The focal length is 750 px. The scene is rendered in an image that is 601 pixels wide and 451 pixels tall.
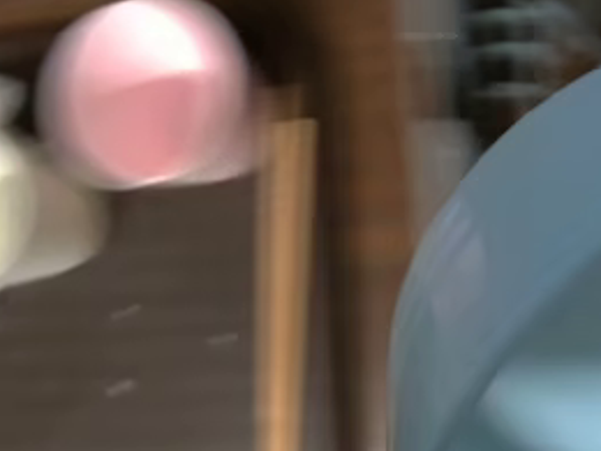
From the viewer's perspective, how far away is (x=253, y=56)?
39.4 cm

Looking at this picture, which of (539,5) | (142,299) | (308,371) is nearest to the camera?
(539,5)

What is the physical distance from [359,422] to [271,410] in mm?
46

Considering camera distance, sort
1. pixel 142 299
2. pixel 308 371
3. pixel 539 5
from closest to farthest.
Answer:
pixel 539 5, pixel 308 371, pixel 142 299

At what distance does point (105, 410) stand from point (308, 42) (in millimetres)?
221

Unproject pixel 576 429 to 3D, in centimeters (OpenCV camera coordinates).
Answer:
(5.4, 4.0, 14.0)

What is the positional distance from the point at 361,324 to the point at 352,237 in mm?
44

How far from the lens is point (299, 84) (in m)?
0.384

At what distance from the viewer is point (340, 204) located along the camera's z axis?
1.226ft

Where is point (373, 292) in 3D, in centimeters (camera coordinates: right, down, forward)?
(3.7, 3.3, 36.7)

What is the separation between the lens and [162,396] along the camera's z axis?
0.399 meters

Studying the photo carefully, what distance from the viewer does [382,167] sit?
369 mm

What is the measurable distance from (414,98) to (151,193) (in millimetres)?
147

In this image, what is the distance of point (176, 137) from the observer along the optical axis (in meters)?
0.317

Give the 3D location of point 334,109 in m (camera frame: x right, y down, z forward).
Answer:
(0.018, -0.057, 0.378)

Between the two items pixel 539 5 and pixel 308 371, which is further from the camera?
pixel 308 371

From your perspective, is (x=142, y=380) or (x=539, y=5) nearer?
(x=539, y=5)

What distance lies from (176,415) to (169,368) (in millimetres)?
24

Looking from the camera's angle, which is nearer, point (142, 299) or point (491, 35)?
point (491, 35)

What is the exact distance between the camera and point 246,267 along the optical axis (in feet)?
1.277

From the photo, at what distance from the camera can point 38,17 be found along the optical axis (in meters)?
0.435

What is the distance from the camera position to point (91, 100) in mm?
331

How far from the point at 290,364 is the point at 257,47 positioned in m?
0.162
